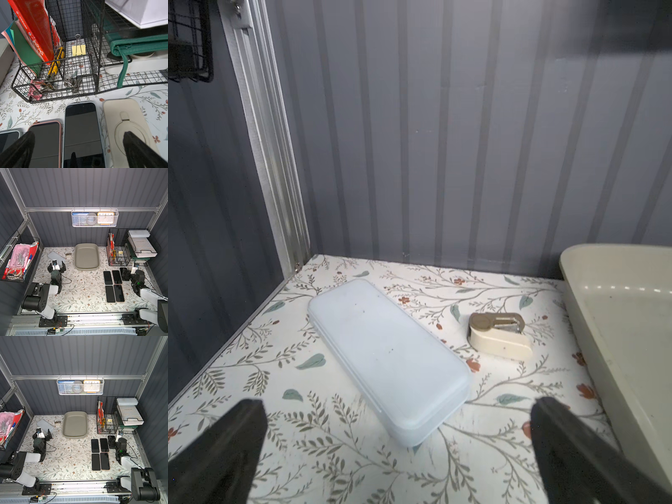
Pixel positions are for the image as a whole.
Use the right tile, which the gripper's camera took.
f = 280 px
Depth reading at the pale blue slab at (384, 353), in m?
Around 0.280 meters.

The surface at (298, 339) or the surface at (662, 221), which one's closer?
The surface at (298, 339) is the nearer one.

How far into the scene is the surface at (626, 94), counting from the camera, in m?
Roughly 0.365 meters.

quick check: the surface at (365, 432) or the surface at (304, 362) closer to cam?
The closer one is the surface at (365, 432).

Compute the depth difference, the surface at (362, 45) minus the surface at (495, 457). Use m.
The surface at (362, 45) sits 0.142 meters further back.

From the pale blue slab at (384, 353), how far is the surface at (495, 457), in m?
I'd say 0.123 meters.

